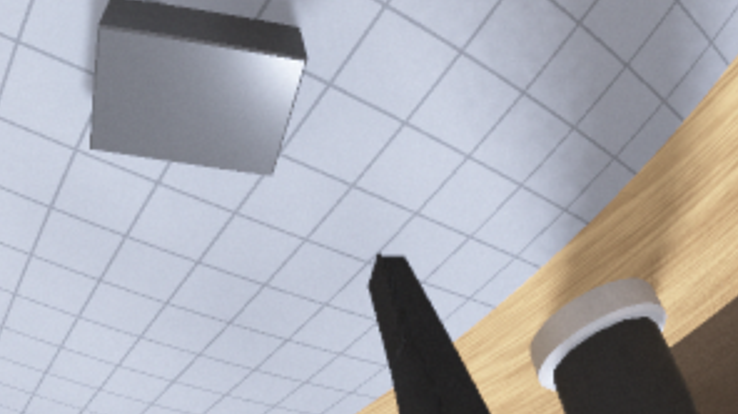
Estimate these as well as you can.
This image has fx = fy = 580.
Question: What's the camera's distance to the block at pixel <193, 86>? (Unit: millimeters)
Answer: Approximately 159 mm

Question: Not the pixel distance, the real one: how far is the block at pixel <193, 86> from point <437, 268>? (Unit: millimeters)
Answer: Approximately 157 mm

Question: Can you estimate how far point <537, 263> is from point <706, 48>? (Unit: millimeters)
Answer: Approximately 132 mm

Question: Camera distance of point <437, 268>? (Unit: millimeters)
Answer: Approximately 275 mm

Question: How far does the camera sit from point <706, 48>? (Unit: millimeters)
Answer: Approximately 220 mm

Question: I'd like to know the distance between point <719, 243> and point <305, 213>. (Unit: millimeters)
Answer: Approximately 273 mm

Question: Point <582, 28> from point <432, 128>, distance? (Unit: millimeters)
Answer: Approximately 69 mm

